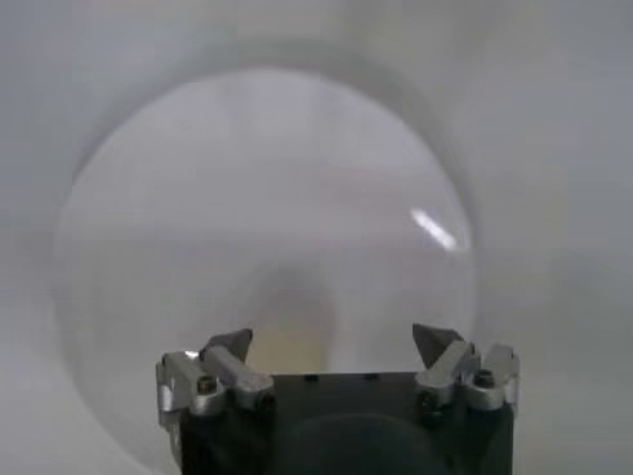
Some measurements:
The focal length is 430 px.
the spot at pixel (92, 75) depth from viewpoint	35 centimetres
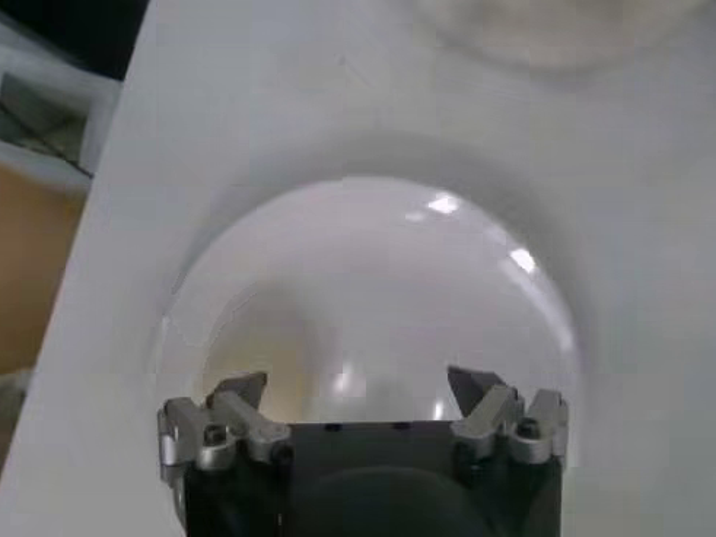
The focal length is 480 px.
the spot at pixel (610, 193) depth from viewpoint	39 centimetres
